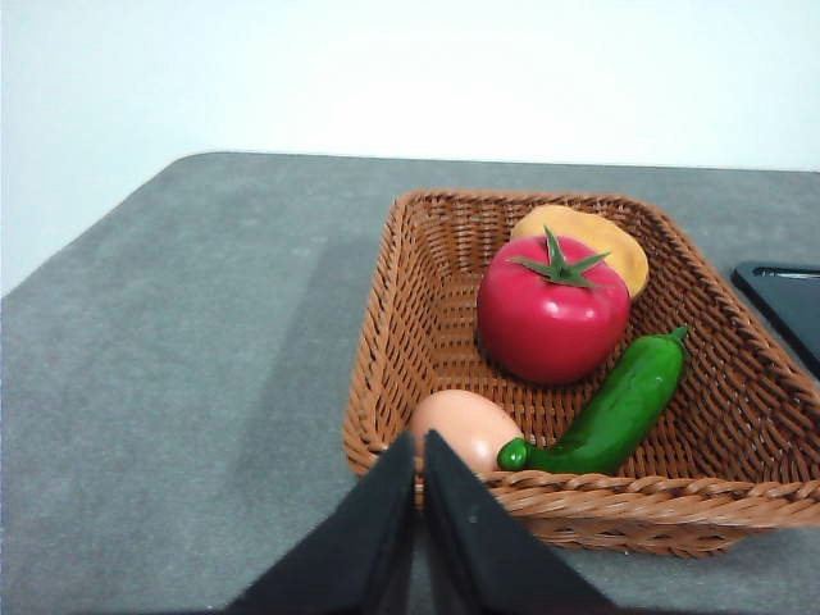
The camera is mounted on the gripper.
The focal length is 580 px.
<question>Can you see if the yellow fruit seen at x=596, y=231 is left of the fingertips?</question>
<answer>nope</answer>
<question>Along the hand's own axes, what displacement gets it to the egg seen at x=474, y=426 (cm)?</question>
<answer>Shift 2.2 centimetres right, 6.2 centimetres down and 10.9 centimetres forward.</answer>
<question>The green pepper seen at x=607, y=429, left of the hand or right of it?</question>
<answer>Looks like right.</answer>
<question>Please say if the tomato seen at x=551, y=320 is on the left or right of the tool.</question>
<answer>Easy: right.</answer>
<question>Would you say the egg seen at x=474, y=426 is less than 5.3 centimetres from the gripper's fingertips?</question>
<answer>nope</answer>
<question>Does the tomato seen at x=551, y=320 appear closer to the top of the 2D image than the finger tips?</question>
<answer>Yep.</answer>
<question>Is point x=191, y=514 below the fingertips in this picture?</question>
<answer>Yep.</answer>
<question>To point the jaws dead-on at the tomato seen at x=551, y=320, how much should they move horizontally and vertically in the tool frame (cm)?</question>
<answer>Go 6.5 centimetres right and 3.6 centimetres down.</answer>
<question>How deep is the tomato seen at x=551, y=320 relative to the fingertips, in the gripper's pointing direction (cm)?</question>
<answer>16.4 centimetres.</answer>
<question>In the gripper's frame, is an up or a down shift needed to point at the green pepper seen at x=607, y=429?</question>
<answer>The gripper should go down.</answer>
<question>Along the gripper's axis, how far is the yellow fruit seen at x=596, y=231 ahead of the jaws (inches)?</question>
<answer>10.4 inches.</answer>
